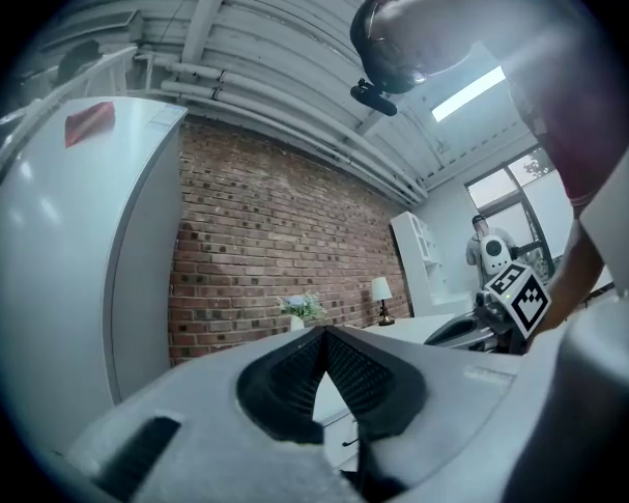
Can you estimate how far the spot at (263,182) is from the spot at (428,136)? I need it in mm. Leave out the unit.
2401

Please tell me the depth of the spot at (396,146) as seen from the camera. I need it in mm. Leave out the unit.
1871

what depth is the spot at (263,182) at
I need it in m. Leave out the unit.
1.096

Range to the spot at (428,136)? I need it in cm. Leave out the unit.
164.9

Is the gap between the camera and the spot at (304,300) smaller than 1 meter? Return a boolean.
true

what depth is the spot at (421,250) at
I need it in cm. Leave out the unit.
160.0

